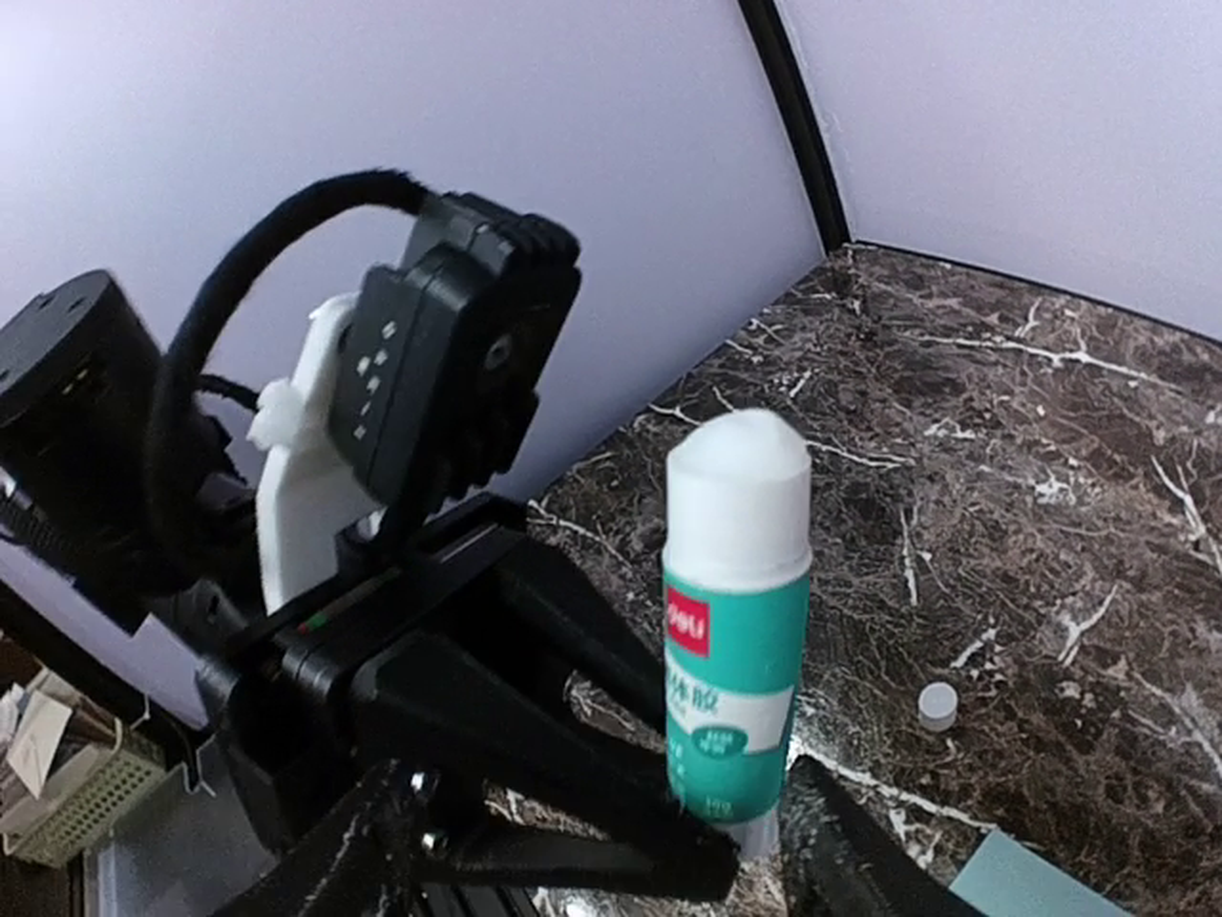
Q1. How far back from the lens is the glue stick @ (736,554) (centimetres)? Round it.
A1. 9

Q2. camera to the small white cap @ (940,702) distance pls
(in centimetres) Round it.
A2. 32

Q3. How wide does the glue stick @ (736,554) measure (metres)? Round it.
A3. 0.02

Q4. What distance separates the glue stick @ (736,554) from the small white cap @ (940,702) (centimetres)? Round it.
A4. 32

